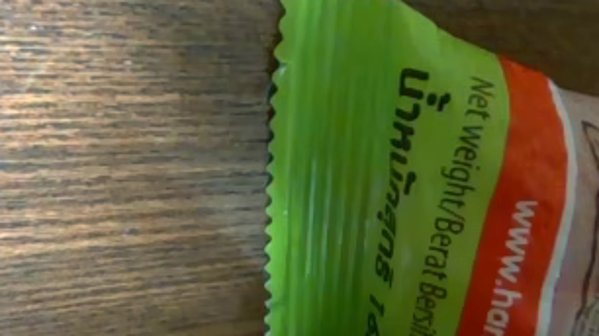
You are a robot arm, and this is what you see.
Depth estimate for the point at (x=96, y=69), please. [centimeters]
6.7 centimeters
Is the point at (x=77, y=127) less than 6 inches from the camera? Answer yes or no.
yes
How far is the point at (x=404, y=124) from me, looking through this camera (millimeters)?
75 millimeters
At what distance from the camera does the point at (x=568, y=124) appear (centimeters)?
7.9 centimeters
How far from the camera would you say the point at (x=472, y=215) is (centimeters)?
7.5 centimeters
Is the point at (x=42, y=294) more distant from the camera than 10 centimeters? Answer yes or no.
no
